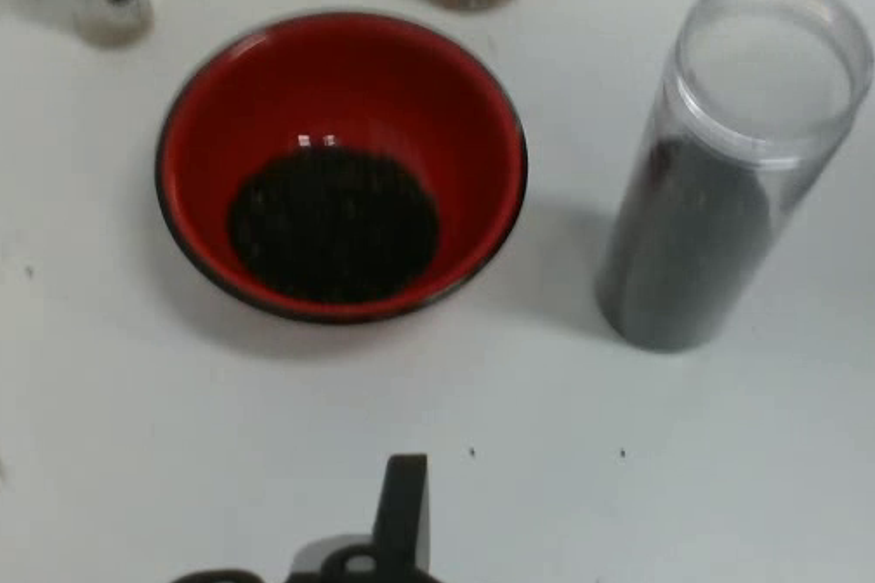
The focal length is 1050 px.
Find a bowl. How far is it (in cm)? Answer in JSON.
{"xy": [344, 163], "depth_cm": 50.3}
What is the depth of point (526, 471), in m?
0.461
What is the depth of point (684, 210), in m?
0.376
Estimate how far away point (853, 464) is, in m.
0.469
